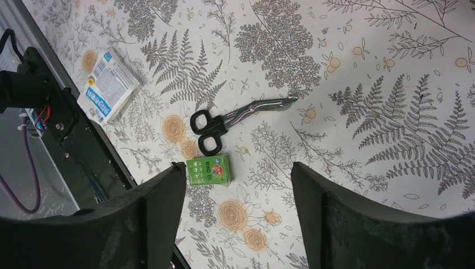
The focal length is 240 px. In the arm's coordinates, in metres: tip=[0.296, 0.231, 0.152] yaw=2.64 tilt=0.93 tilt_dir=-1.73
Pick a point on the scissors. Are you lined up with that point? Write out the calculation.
Scissors: pixel (217, 127)
Spot straight below the gripper: (291, 150)
Error right in the picture ~ -0.096 m
Error up in the picture ~ 0.027 m
Picture right, in the arm's axes = (cos(yaw), sin(yaw)) = (cos(2.64), sin(2.64)) = (-0.877, 0.481)
Picture up, in the arm's axes = (-sin(yaw), cos(yaw)) = (-0.481, -0.877)
Move = error right * picture right + error up * picture up = -0.096 * (-0.877, 0.481) + 0.027 * (-0.481, -0.877) = (0.071, -0.070) m
Target = tip + move = (0.296, 0.231) + (0.071, -0.070) = (0.367, 0.161) m
Length of the move = sqrt(0.071**2 + (-0.070)**2) = 0.100 m
Lined up (within 0.02 m)? 0.100 >= 0.02, so no
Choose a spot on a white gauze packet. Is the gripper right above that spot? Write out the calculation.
White gauze packet: pixel (111, 85)
Spot straight below the gripper: (291, 150)
Error right in the picture ~ -0.274 m
Error up in the picture ~ 0.094 m
Picture right, in the arm's axes = (cos(yaw), sin(yaw)) = (cos(2.64), sin(2.64)) = (-0.877, 0.481)
Picture up, in the arm's axes = (-sin(yaw), cos(yaw)) = (-0.481, -0.877)
Move = error right * picture right + error up * picture up = -0.274 * (-0.877, 0.481) + 0.094 * (-0.481, -0.877) = (0.195, -0.214) m
Target = tip + move = (0.296, 0.231) + (0.195, -0.214) = (0.491, 0.017) m
Length of the move = sqrt(0.195**2 + (-0.214)**2) = 0.290 m
Lined up (within 0.02 m)? 0.290 >= 0.02, so no
